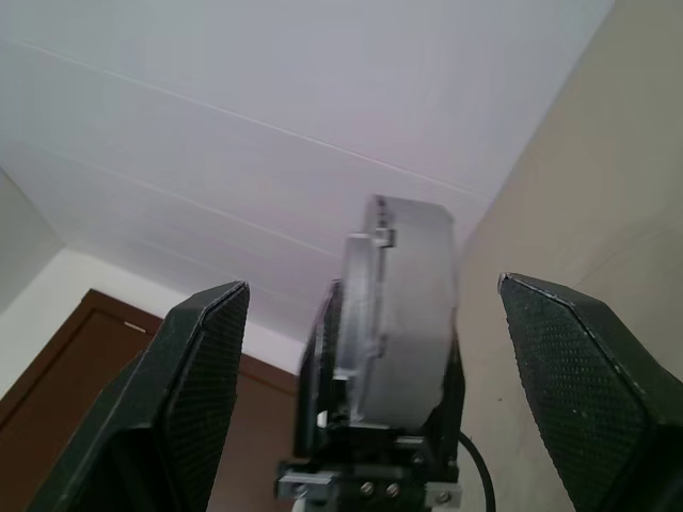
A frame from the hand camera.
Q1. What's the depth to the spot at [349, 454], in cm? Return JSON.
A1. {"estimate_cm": 13.4}

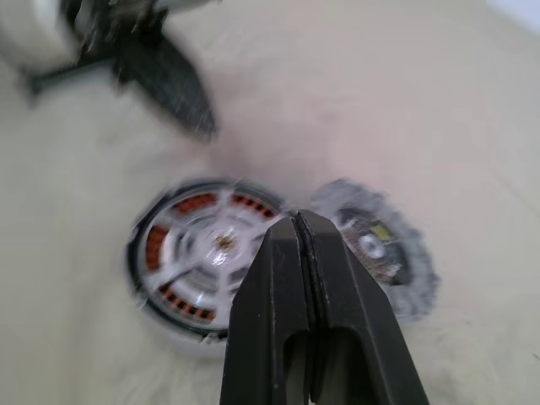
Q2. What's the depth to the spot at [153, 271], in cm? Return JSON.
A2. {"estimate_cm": 15.2}

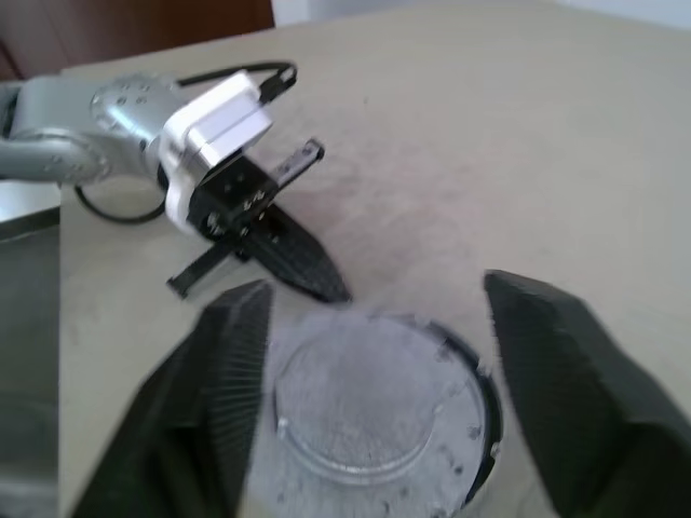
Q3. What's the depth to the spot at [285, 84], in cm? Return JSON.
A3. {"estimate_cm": 25.1}

